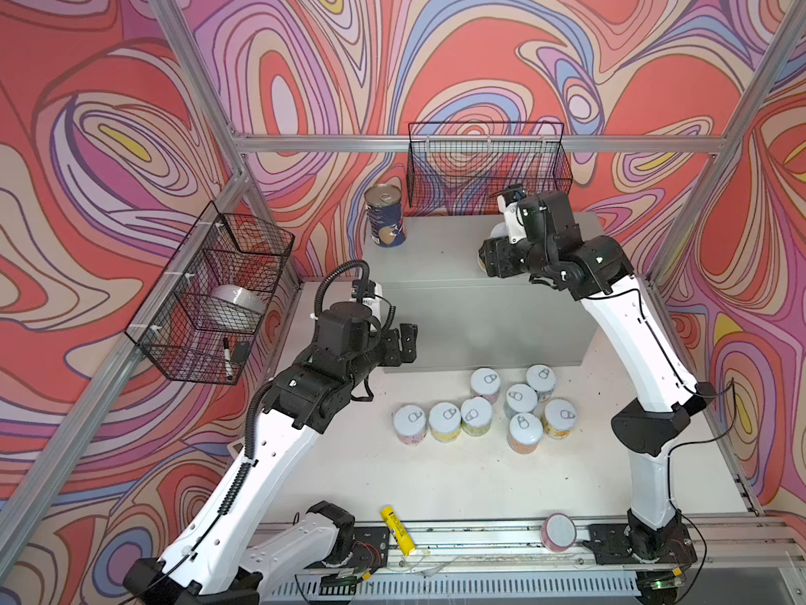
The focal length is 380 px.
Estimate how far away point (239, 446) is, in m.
0.85
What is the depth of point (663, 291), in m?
1.25
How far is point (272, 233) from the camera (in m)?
0.87
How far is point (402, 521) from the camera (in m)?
0.78
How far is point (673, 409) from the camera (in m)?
0.48
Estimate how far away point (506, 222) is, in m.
0.63
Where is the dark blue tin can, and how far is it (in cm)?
(383, 201), 73.4 cm
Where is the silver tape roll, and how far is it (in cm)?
(237, 306), 71.4 cm
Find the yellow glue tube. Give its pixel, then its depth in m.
(406, 545), 0.739 m
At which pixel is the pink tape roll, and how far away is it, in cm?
(558, 531), 72.8 cm
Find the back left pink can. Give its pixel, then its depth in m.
(485, 382), 0.929 m
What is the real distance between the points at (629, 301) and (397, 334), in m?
0.35
